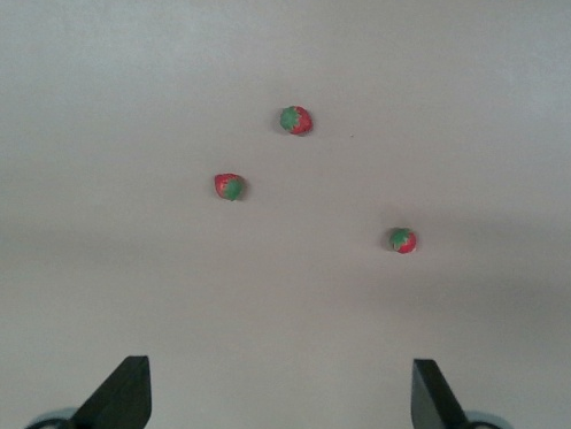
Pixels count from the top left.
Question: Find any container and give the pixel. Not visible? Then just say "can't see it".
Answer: can't see it

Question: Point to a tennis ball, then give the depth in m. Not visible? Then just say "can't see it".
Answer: can't see it

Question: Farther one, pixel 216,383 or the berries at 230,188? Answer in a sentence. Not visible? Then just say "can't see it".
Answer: Comparing pixel 216,383 with the berries at 230,188, the object at greater depth is pixel 216,383.

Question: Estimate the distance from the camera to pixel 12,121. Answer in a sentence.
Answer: The distance between the camera and pixel 12,121 comes out to 0.571 m.

